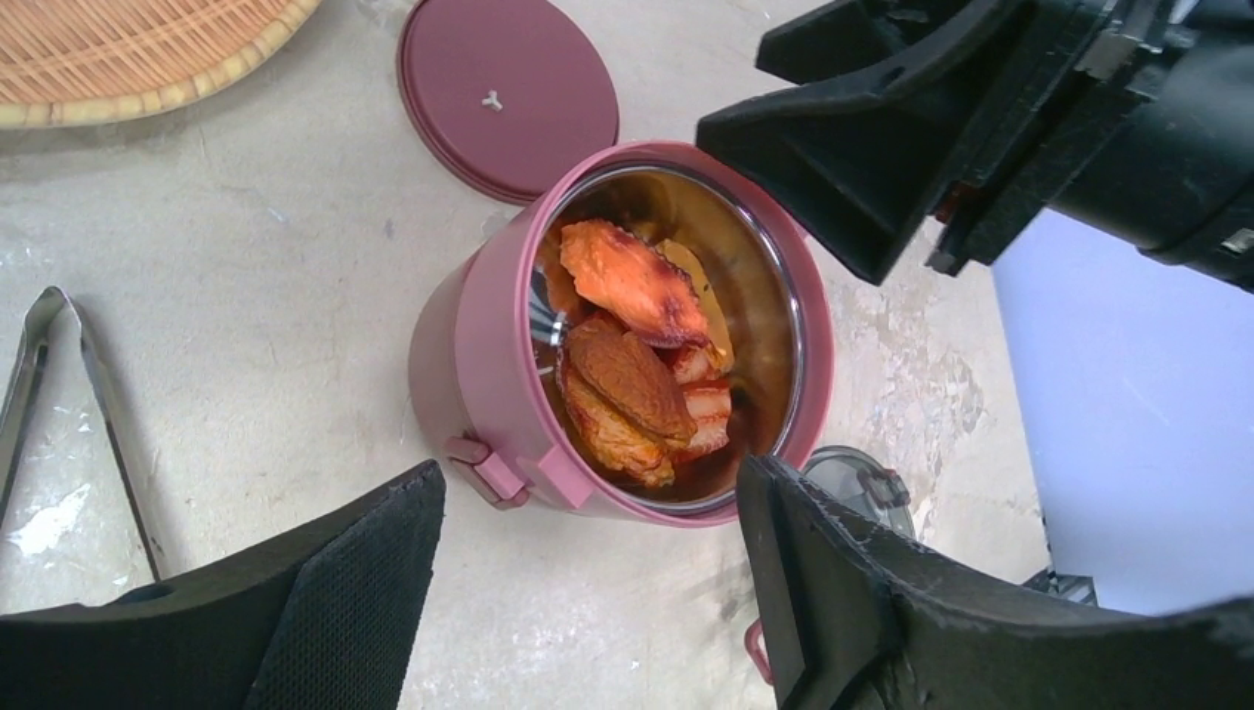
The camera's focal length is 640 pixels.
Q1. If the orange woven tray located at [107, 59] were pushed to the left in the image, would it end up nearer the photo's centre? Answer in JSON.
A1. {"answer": "no"}

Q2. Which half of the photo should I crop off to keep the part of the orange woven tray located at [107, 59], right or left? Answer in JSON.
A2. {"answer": "right"}

